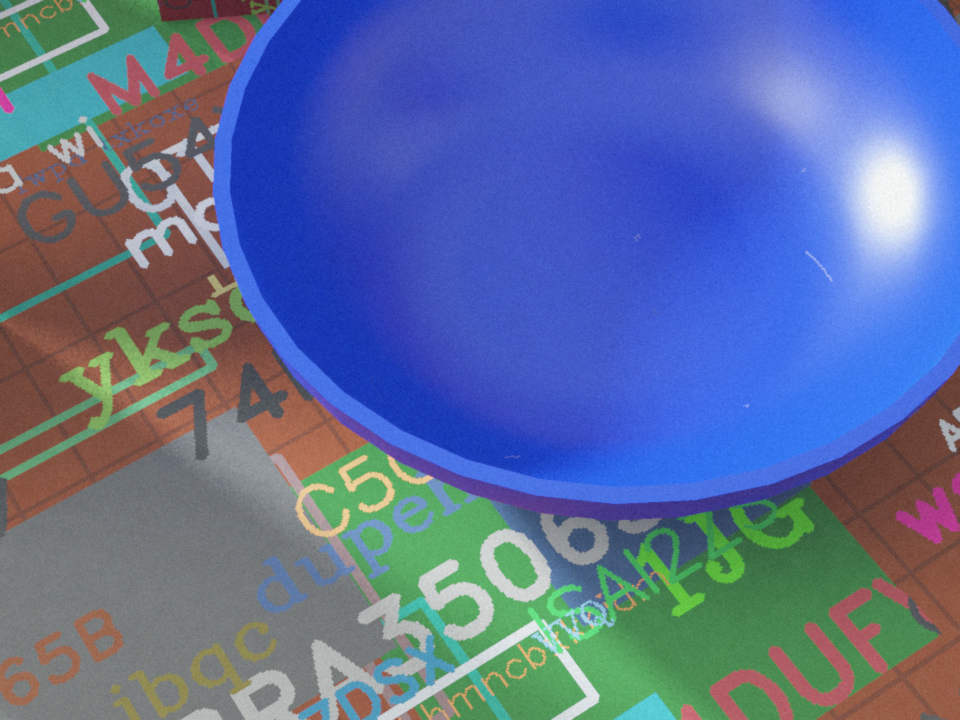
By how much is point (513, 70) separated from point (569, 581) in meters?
0.113

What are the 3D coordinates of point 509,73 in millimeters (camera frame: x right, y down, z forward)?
(6, -60, 361)

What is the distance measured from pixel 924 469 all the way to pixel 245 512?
125 mm

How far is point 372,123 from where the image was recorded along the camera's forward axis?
1.144ft

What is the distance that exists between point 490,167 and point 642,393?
0.201 feet

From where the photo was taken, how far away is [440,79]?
0.356m

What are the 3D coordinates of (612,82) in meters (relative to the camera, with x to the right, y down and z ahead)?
(0.028, -0.058, 0.362)

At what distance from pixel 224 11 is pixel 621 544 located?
153mm

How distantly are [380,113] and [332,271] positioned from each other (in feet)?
0.129

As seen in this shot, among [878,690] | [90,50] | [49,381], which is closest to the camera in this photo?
[878,690]

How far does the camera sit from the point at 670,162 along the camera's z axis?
1.163 ft

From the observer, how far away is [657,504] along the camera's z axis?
0.273 m

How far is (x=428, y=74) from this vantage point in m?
0.355

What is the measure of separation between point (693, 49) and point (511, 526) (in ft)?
0.367

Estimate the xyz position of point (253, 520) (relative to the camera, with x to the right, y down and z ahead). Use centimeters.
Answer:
(-4.1, 2.9, 31.6)

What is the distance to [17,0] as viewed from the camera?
0.387 metres

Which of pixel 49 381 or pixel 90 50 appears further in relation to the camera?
pixel 90 50

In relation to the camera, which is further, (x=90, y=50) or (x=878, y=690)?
(x=90, y=50)

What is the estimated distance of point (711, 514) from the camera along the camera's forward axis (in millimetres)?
315

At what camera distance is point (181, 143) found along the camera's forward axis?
0.364 meters

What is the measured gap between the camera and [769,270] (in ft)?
1.114

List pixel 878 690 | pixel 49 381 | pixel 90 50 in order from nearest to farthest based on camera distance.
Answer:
pixel 878 690 → pixel 49 381 → pixel 90 50
